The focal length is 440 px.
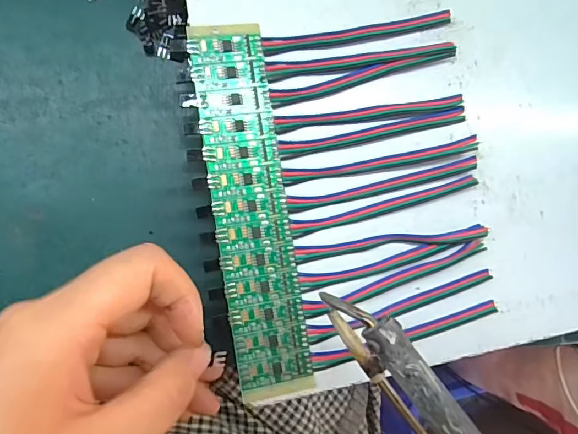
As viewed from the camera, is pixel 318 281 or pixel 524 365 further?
pixel 524 365

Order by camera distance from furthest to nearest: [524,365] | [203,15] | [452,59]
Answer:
[524,365] > [452,59] > [203,15]

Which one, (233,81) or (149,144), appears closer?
(233,81)

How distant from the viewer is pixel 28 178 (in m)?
0.211

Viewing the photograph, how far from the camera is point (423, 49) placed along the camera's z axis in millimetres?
219

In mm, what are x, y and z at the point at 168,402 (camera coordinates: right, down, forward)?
(-41, 64, 152)

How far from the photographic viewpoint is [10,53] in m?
0.213

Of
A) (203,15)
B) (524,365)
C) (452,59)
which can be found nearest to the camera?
(203,15)

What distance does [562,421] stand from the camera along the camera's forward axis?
61.1 centimetres

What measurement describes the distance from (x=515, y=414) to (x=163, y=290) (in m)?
0.930

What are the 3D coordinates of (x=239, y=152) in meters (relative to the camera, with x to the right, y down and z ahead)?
(-0.022, -0.029, 0.197)

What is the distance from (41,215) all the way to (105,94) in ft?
0.220

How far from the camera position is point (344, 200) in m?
0.207

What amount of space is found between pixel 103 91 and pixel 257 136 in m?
0.086

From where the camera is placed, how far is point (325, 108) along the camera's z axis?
0.678 feet

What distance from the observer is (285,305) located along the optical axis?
0.198 metres

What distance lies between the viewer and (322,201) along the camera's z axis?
20.4 centimetres

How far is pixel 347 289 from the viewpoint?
0.664ft

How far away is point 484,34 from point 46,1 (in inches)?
8.64

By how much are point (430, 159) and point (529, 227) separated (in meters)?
0.065

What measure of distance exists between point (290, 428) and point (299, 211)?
19.9cm

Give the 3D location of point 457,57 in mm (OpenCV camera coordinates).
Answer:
(84, -80, 221)

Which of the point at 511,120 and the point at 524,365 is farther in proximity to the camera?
the point at 524,365
